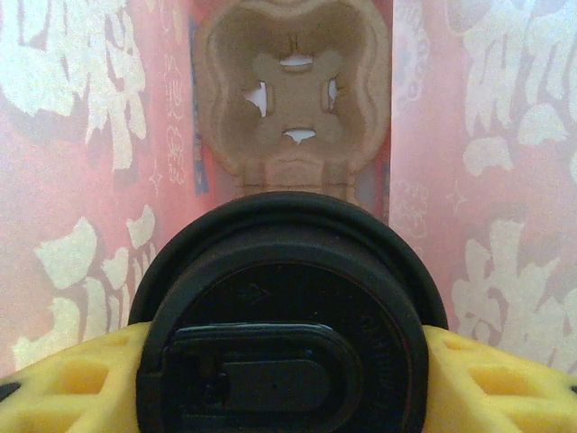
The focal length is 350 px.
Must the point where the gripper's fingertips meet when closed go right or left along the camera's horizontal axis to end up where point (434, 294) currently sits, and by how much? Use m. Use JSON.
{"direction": "right", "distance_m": 0.036}

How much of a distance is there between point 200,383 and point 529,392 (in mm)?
62

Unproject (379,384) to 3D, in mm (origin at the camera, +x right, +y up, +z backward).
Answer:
(18, -36, -75)

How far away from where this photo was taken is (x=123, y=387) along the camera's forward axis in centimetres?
6.3

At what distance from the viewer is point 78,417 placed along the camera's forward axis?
55 millimetres

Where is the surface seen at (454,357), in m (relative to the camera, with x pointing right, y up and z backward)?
(0.034, -0.030, -0.073)

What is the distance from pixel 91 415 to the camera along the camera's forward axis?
56 millimetres

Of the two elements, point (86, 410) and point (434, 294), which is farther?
point (434, 294)

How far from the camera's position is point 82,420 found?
55 millimetres

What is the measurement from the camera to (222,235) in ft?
0.284

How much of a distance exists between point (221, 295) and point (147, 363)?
0.80 inches

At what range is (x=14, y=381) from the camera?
6.2cm

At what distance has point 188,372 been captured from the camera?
0.235ft

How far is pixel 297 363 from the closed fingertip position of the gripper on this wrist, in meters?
0.021

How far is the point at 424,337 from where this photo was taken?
7.4 centimetres

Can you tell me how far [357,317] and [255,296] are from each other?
0.071 feet

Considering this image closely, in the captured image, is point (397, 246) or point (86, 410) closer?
point (86, 410)

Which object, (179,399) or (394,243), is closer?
(179,399)

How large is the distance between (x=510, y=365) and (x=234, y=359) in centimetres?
5.4

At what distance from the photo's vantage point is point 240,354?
73 millimetres

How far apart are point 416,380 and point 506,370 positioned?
1.8cm

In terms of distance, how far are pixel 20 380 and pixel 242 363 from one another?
40 mm

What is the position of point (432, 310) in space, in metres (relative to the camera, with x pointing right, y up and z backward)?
(0.036, -0.025, -0.091)

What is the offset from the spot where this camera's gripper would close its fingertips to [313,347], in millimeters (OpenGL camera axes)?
(4, 7, 21)
